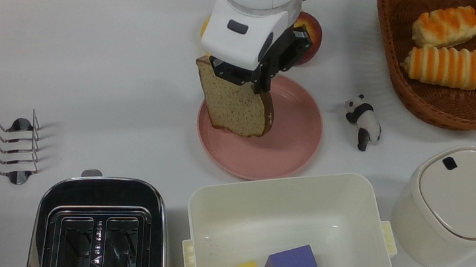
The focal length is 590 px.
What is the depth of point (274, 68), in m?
0.752
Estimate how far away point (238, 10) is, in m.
0.603
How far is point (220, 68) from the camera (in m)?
0.728
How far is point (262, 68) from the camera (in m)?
0.792
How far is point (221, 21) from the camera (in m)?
0.606
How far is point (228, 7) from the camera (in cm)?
60.6
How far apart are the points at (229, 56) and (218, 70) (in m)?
0.122
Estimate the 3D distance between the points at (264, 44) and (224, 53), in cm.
4.2
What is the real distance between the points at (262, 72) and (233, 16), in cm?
19.7
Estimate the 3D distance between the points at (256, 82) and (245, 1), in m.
0.199
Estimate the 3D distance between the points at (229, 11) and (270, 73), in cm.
17.9
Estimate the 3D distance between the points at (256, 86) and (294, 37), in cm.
9.8
